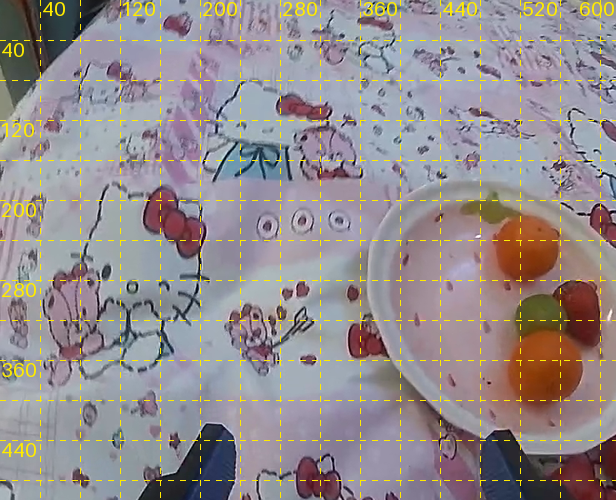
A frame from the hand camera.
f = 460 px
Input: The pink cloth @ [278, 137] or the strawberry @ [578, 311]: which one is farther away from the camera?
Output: pink cloth
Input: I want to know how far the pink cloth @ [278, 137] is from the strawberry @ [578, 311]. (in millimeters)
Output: 237
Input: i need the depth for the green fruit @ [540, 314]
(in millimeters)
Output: 248
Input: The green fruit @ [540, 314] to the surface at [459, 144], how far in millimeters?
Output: 165
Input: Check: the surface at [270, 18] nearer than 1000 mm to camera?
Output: Yes
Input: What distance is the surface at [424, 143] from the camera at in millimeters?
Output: 353
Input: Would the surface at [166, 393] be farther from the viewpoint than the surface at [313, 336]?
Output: No
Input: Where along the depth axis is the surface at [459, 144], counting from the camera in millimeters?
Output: 354
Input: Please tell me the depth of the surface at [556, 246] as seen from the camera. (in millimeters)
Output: 275
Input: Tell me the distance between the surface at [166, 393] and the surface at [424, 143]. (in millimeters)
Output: 267
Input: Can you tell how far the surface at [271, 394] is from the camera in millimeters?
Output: 216
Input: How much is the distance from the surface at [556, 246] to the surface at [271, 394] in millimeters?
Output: 207
